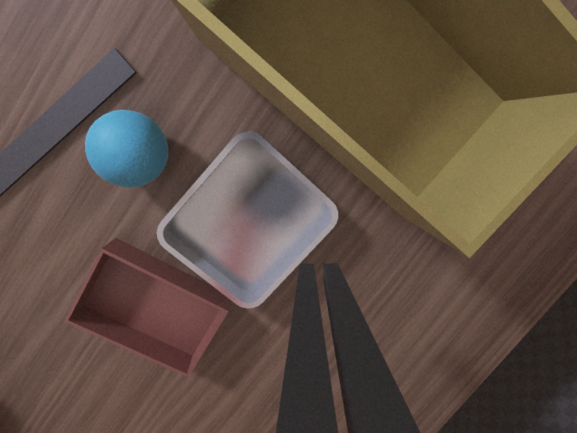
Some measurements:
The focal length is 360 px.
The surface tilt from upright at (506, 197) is 1°.
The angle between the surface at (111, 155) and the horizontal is 7°.
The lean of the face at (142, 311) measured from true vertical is 90°.
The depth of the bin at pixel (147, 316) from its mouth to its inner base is 1.9 cm.
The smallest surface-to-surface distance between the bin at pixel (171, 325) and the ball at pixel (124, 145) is 3.7 cm.
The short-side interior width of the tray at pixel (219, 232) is 6.8 cm.
